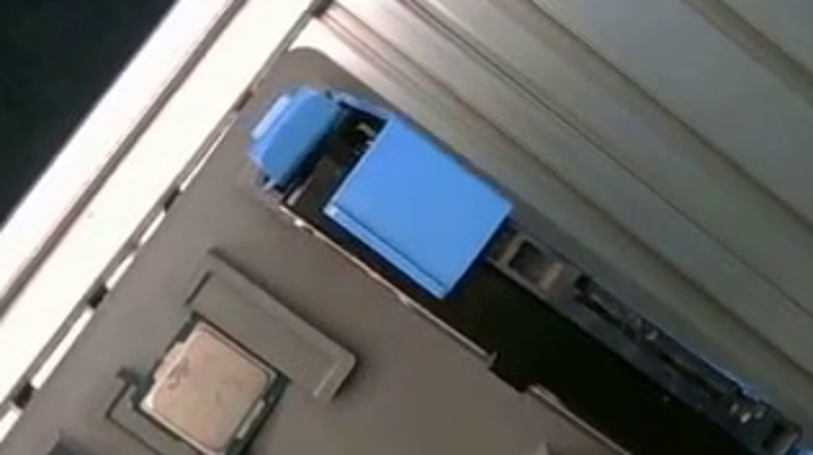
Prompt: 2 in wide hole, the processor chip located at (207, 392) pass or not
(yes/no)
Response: yes

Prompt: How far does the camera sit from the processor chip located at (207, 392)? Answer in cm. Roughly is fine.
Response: 31 cm

